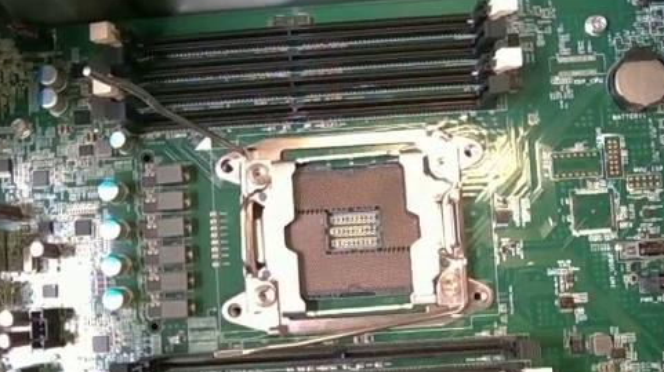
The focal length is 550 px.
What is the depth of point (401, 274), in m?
0.207
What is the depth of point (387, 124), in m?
0.212
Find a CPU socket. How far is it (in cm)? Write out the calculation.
Location: (351, 221)
Endpoints: (241, 239), (460, 225)
Apparent span = sqrt((460 - 241)^2 + (239 - 225)^2) = 219 px
Real span ≈ 8.3 cm
Distance = focal length * real span / apparent span = 550 * 8.3 / 219 = 20.8 cm
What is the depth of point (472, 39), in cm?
20.8
